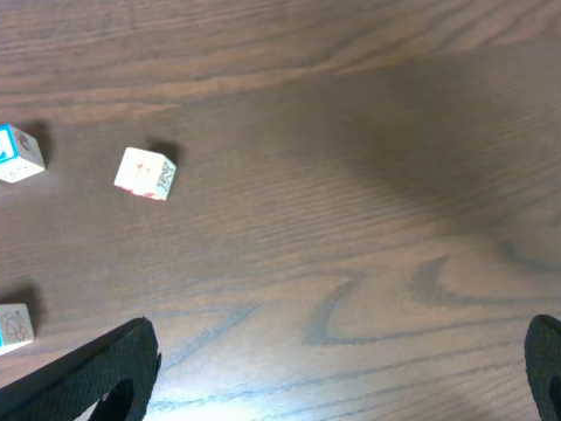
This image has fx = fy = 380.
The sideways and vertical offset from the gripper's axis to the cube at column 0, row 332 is 8.9 inches to the left and 4.3 inches down.
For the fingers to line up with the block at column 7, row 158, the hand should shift 9.6 inches to the left.
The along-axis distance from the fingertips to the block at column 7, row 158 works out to 7.6 inches.
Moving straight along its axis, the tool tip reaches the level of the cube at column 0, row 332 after 4.8 inches.
